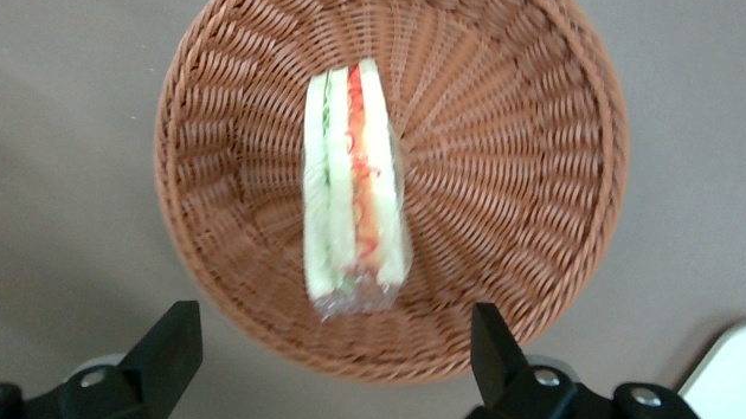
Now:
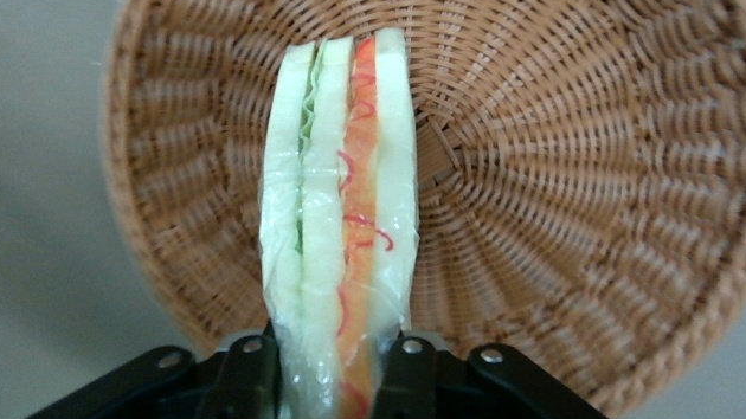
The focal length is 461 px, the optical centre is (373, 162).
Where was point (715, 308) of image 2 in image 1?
[595, 234]
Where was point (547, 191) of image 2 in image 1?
[479, 174]
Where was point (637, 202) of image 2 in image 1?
[542, 177]
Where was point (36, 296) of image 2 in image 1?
[79, 317]
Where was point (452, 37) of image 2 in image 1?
[400, 73]
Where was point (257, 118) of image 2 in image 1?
[264, 145]
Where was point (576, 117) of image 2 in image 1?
[491, 120]
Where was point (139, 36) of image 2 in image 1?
[182, 90]
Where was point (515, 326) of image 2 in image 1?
[472, 281]
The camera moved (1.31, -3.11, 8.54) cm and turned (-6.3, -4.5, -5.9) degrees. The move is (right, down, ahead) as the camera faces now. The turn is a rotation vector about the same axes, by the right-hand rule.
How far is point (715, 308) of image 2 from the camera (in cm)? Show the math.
Match in image 1: (595, 234)
Lens distortion: small
Corrected for the turn = (595, 234) rotated by (6.3, 4.5, 5.9) degrees = (632, 210)
Shift in y = 210 − 308 = -98 px
Pixels from centre = 210 − 162 = 48 px
Depth = (focal length × move down − pixels from centre × move ahead) / shift = (461 × (-3.11) − 48 × 8.54) / (-98) = (-1433.71 − 409.92) / (-98) = -1843.63 / (-98) = 18.8 cm
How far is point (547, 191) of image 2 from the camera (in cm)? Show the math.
Match in image 1: (479, 174)
Lens distortion: small
Corrected for the turn = (479, 174) rotated by (6.3, 4.5, 5.9) degrees = (519, 136)
Shift in y = 136 − 191 = -55 px
Pixels from centre = 136 − 162 = -26 px
Depth = (focal length × move down − pixels from centre × move ahead) / shift = (461 × (-3.11) − (-26) × 8.54) / (-55) = (-1433.71 − (-222.04)) / (-55) = -1211.67 / (-55) = 22.0 cm
